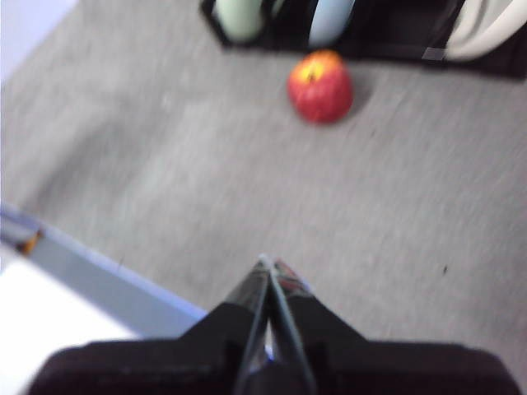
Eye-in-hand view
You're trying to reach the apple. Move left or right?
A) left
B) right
B
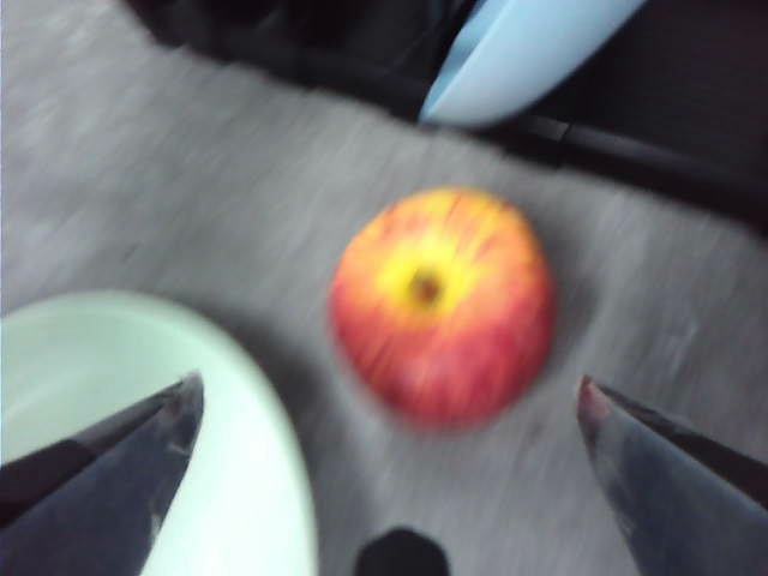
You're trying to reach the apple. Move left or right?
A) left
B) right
B
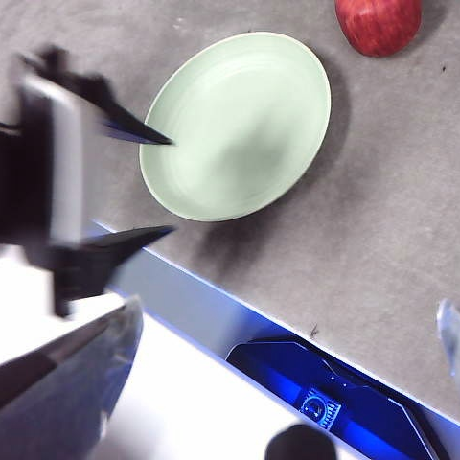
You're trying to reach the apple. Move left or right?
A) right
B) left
A
